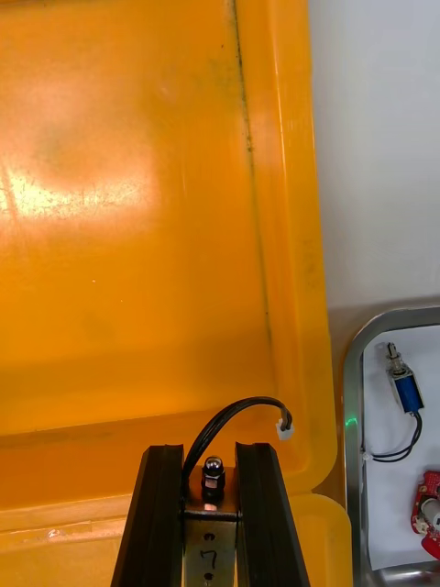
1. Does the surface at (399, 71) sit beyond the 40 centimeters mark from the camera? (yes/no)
No
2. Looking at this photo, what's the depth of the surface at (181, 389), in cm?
25.8 centimeters
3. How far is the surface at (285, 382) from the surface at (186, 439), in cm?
7.5 centimeters
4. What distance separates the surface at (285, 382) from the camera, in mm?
226 millimeters
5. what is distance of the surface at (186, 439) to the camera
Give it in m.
0.235 meters
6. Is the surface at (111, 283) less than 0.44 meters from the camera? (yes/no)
Yes
